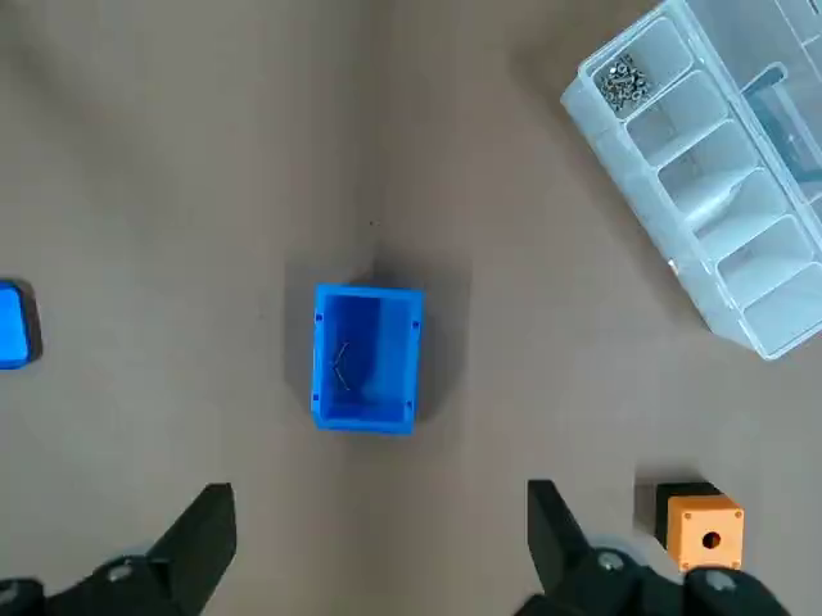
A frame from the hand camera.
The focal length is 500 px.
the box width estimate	11.4 centimetres
